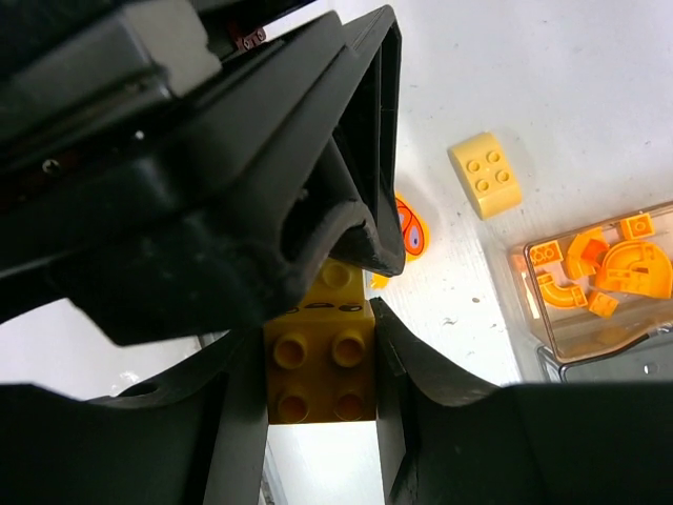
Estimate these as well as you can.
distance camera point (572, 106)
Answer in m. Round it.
0.32

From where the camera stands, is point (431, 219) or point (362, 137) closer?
point (362, 137)

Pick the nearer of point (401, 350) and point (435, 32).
point (401, 350)

